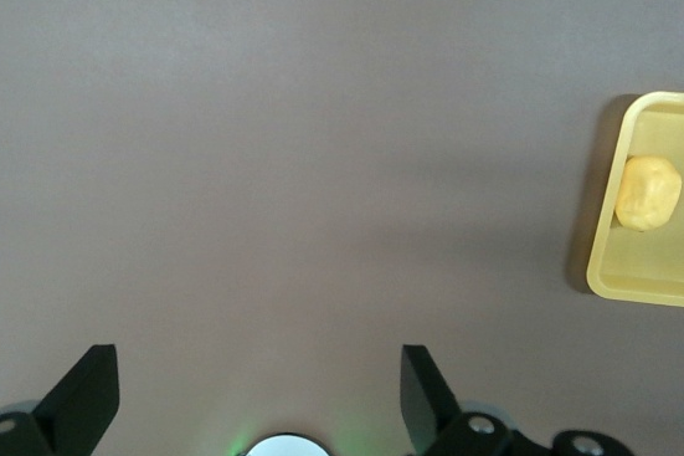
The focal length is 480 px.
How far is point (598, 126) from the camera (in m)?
0.597
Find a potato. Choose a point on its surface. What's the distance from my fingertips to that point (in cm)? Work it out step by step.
Where the fingertips would meet: pixel (260, 377), depth: about 16.4 cm
Potato: pixel (649, 190), depth: about 56.7 cm
Ahead = object depth - fingertip depth = 56.7 - 16.4 = 40.3 cm
Right of the fingertips: about 43.8 cm
Down from the fingertips: about -6.8 cm
Total distance = sqrt(ahead^2 + right^2 + down^2) = sqrt(40.3^2 + 43.8^2 + (-6.8)^2) = 59.9 cm
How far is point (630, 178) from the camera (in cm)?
58.3
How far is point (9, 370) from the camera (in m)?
0.751
